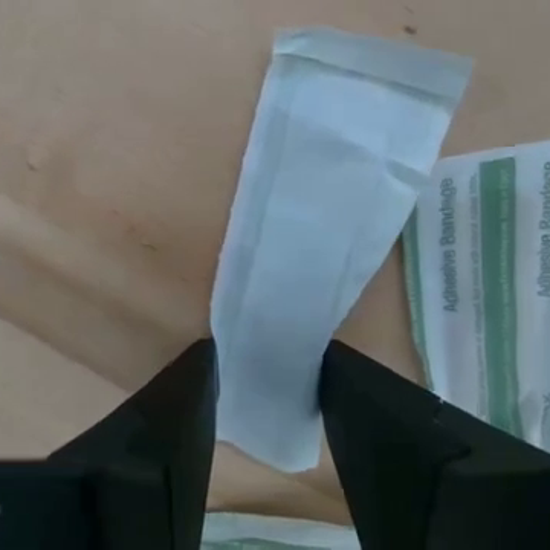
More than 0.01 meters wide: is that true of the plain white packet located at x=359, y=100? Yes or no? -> yes
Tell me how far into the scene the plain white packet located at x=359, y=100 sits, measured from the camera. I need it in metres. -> 0.090 meters
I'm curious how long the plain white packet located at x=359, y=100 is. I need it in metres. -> 0.090 meters
